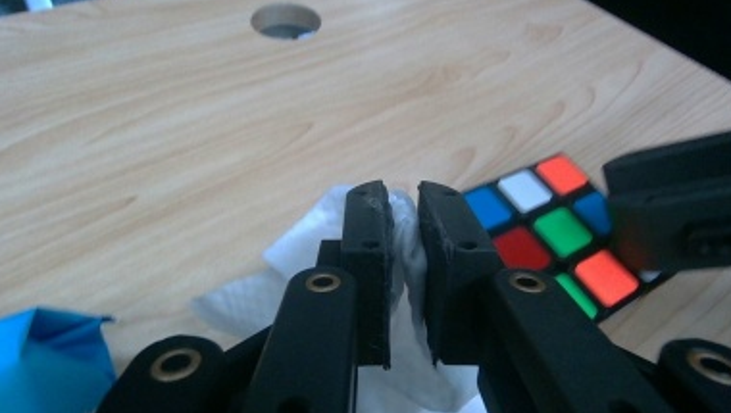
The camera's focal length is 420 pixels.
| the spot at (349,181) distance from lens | 213mm |
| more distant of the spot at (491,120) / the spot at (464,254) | the spot at (491,120) |
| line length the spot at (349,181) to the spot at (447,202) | 124mm |
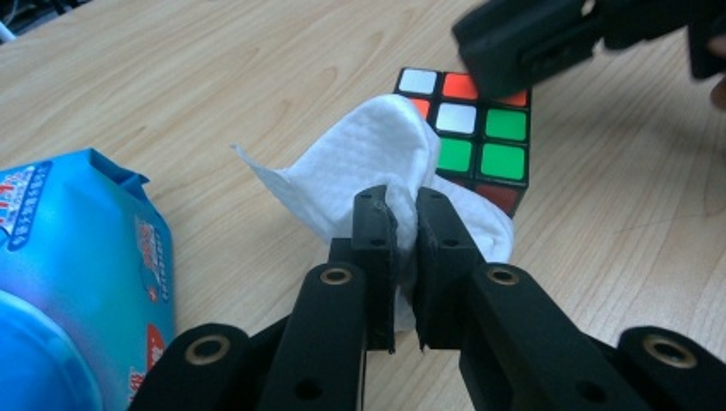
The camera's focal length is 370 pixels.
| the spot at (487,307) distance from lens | 55mm |
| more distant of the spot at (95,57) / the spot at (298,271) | the spot at (95,57) |
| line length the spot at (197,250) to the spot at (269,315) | 54mm |
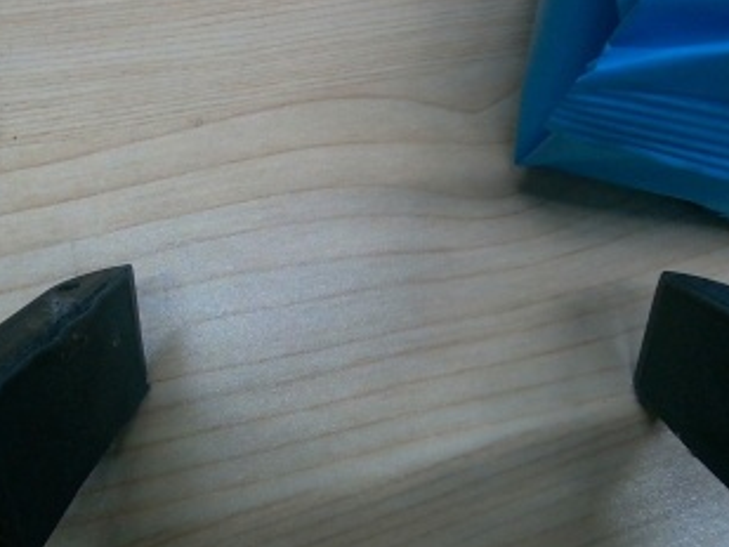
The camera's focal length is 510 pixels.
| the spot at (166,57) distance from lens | 128mm |
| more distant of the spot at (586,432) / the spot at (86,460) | the spot at (586,432) |
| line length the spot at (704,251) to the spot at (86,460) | 122mm |
